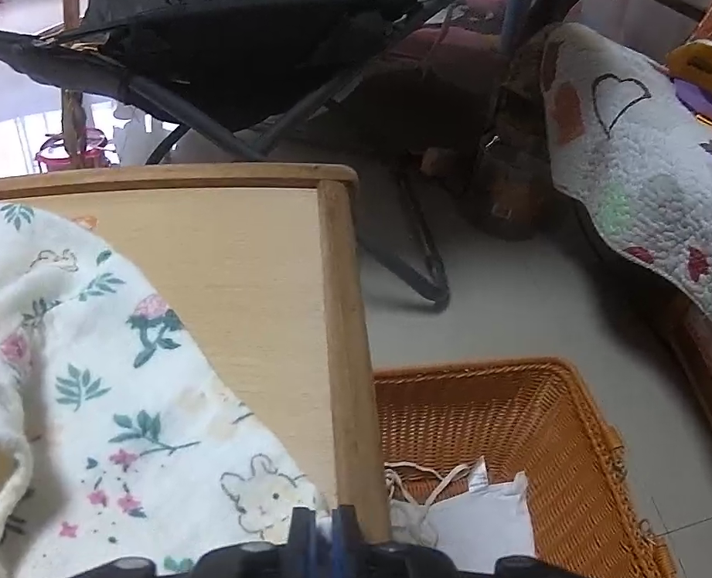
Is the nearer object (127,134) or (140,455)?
(140,455)

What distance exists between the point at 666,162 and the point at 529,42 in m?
0.435

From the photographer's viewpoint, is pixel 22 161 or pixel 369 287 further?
pixel 22 161

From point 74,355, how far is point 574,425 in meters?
0.502

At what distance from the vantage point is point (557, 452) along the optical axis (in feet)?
1.895

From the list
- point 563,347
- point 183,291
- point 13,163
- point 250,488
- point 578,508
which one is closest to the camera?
point 250,488

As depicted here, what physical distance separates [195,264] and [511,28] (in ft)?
3.345

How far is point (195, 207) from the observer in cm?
27.9

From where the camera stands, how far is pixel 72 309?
20.7 cm

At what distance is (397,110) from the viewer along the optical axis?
3.701 feet

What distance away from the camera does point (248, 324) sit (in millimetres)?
219

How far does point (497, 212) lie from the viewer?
3.339 ft

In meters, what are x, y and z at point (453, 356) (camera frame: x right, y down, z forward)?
(0.136, 0.092, 0.804)

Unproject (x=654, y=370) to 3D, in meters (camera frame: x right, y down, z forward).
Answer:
(0.470, 0.111, 0.829)

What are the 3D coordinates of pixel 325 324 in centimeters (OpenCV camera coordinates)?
(-1.2, 1.4, 22.2)

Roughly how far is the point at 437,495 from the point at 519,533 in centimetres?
10.2

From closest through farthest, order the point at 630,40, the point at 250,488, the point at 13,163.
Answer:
the point at 250,488 < the point at 13,163 < the point at 630,40

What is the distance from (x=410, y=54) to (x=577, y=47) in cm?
33.5

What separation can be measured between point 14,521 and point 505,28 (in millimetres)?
1157

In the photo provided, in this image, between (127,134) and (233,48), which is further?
(127,134)

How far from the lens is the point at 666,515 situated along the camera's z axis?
637 millimetres

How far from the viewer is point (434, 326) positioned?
2.786ft

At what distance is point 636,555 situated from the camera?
1.437ft
